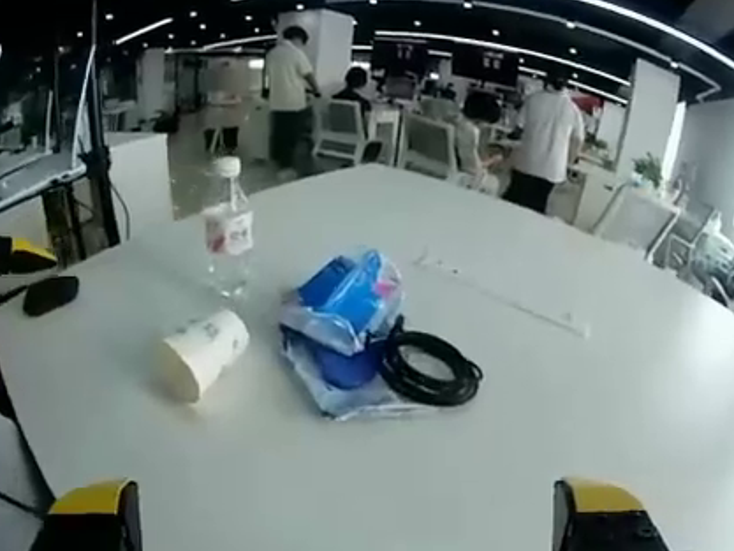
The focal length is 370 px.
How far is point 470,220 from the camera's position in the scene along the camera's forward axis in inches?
33.06

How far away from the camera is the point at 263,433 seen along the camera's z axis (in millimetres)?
286

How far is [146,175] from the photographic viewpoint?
5.819 ft

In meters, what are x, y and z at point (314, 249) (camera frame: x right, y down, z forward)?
(-0.086, -0.044, 0.608)

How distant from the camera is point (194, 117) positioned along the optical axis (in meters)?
4.669

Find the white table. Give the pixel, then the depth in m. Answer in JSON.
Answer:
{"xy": [481, 544], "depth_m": 0.214}

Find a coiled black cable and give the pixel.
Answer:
(432, 368)

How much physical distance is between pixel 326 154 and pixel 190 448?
3.042 meters

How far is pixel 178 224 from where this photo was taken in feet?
2.161

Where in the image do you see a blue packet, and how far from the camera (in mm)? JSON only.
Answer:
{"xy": [344, 301], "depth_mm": 390}

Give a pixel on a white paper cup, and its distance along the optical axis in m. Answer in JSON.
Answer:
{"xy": [203, 351], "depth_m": 0.295}

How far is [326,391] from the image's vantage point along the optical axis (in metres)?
0.326

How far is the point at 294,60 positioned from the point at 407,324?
11.596 ft

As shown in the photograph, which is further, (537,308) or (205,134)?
(205,134)

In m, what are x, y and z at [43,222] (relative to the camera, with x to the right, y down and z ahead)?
(-1.553, -0.329, 1.294)

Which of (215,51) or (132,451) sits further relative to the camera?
(215,51)

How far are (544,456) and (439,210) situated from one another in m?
0.663

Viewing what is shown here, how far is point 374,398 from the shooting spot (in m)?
0.327

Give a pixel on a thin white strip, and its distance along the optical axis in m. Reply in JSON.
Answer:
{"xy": [507, 298], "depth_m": 0.542}

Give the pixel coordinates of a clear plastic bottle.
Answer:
(227, 227)

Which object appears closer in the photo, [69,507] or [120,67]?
[69,507]

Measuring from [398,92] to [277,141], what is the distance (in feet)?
4.267

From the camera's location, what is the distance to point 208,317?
0.331 meters
